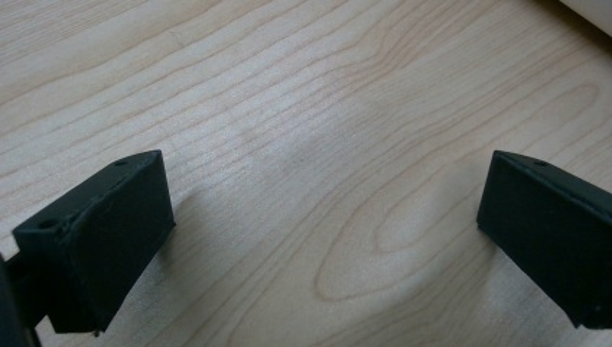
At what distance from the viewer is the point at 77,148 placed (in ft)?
0.343

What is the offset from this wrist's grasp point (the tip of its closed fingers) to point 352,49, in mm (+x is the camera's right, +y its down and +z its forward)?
(14, -44, 14)

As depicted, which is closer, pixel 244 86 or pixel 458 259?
pixel 458 259

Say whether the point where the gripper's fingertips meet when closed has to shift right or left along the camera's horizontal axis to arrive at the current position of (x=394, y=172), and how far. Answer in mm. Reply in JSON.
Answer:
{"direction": "right", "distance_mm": 25}

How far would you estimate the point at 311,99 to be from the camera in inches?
4.47

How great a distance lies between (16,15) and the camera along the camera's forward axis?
0.407 ft

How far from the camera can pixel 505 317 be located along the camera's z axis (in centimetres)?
8.8

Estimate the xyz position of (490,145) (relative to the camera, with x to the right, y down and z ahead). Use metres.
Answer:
(0.064, -0.010, 0.108)

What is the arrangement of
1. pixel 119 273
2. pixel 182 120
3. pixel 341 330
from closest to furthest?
pixel 119 273 → pixel 341 330 → pixel 182 120

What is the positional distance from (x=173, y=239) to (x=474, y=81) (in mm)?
120

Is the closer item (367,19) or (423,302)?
(423,302)

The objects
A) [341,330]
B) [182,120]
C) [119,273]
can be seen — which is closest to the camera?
[119,273]

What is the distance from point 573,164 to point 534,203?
5.3 centimetres

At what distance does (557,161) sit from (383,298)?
0.078 metres

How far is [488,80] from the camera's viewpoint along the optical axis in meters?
0.118

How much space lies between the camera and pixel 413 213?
9.9cm

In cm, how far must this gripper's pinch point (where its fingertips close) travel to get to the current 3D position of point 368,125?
2.1

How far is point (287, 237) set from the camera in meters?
0.095

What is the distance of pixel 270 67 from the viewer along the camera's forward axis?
0.388ft

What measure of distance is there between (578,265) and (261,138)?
0.089 m

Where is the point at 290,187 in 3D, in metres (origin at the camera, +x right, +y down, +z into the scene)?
(-0.005, 0.004, 0.101)

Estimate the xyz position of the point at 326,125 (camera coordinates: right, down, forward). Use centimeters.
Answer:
(0.7, -1.7, 11.0)

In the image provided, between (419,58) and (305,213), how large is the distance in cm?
7.6

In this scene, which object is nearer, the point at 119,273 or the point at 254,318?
the point at 119,273

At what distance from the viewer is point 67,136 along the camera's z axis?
0.348ft

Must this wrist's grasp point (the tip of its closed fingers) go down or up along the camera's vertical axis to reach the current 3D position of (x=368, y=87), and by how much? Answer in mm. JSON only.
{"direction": "up", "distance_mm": 27}

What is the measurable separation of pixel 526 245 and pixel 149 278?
0.329 feet
